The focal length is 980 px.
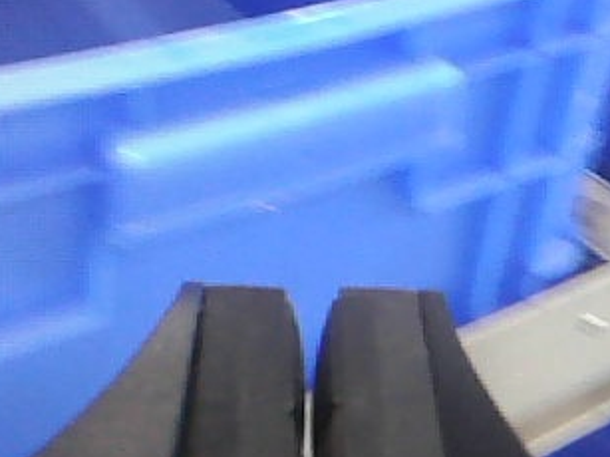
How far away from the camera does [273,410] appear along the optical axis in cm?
9.5

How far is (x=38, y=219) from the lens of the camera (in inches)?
9.85

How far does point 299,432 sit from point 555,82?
260 millimetres

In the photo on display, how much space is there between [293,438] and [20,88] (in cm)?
15.6

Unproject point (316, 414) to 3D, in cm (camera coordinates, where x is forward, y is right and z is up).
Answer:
(9.7, 0.1, -1.8)

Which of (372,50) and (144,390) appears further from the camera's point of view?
(372,50)

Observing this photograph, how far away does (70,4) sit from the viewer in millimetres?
575

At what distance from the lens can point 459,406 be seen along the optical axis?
95 millimetres

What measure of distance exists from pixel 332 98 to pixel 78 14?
0.341 metres

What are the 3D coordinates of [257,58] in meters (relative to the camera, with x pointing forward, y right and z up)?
(0.248, -0.012, 0.043)

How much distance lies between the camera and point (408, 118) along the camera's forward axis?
0.285 m

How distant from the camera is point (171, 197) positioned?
254 mm

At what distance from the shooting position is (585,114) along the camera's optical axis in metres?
0.349

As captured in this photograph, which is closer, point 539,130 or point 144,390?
point 144,390

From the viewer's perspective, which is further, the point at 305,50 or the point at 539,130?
the point at 539,130

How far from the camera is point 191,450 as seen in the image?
0.088 m

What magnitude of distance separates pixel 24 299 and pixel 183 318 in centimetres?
16.8

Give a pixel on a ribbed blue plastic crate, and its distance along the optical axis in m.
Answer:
[60, 205], 0.251 m
